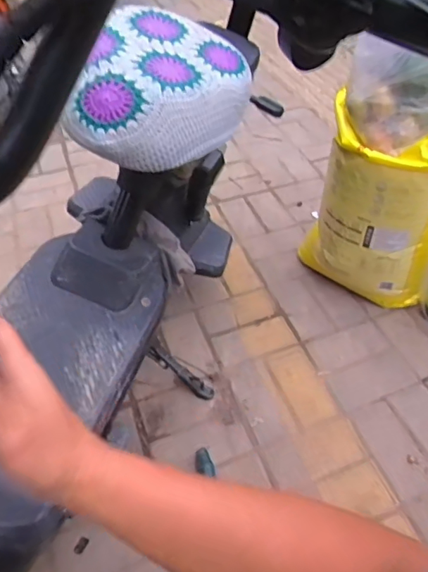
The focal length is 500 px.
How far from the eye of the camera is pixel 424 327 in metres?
1.178

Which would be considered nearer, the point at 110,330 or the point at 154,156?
the point at 154,156

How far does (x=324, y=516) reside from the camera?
0.353m

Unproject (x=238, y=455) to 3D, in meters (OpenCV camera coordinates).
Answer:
(0.048, 0.325, 1.005)

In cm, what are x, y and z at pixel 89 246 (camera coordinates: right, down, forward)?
(-21.5, -7.1, 87.9)

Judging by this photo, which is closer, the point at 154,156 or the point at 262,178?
the point at 154,156

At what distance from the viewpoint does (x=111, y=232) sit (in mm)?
878

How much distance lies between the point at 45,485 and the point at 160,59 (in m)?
0.553

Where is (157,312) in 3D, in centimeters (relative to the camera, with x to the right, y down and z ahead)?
(-10.1, 4.6, 91.5)

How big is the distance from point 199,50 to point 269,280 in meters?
0.699

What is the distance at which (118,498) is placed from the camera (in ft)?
1.113

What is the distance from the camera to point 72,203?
44.84 inches

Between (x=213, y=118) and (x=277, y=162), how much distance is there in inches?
39.51

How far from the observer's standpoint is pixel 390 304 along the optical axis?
3.954 ft

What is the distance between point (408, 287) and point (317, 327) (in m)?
0.234

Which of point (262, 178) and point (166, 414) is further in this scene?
point (262, 178)

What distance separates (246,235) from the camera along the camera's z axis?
1429 mm

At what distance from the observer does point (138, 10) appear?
72.7 cm

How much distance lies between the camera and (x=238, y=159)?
5.597 ft

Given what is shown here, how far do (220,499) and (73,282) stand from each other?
590 millimetres

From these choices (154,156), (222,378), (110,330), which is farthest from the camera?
(222,378)

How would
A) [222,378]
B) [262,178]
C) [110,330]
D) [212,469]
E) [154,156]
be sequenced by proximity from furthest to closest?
[262,178], [222,378], [212,469], [110,330], [154,156]

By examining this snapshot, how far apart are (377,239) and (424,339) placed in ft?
0.921
